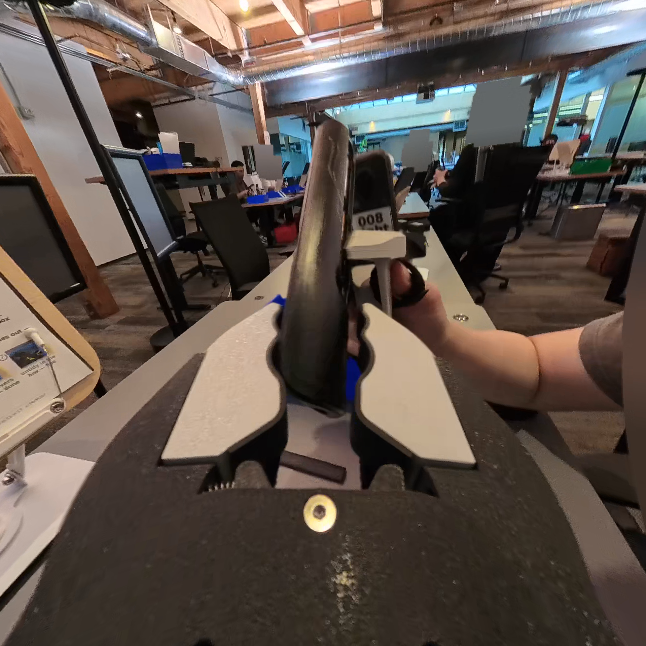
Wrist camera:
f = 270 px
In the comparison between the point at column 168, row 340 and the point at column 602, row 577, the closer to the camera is the point at column 602, row 577.
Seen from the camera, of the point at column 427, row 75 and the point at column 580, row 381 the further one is the point at column 427, row 75.
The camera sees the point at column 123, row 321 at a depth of 2.54 metres.
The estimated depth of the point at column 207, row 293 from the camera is 2.96 metres.
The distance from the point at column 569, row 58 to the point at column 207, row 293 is 7.31 metres.
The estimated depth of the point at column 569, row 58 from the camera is 4.77 metres.
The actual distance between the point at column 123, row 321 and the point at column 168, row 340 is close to 0.93 metres.
